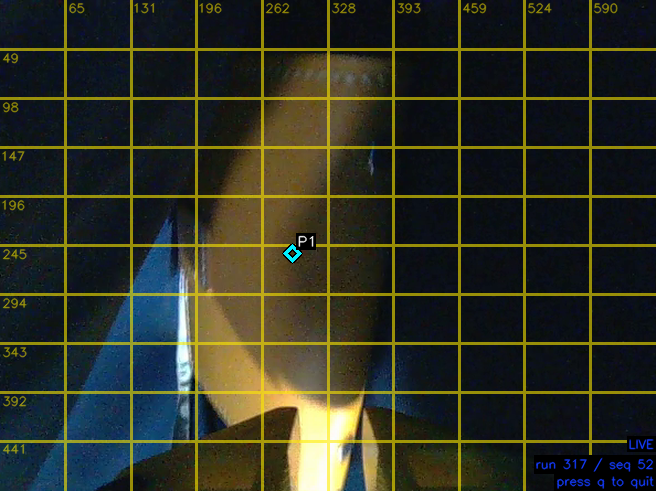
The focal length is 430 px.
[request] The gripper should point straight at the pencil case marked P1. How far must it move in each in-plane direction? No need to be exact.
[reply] Left: 0.01 metres / up: 0.03 metres.
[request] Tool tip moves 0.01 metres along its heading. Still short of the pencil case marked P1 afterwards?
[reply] Yes.
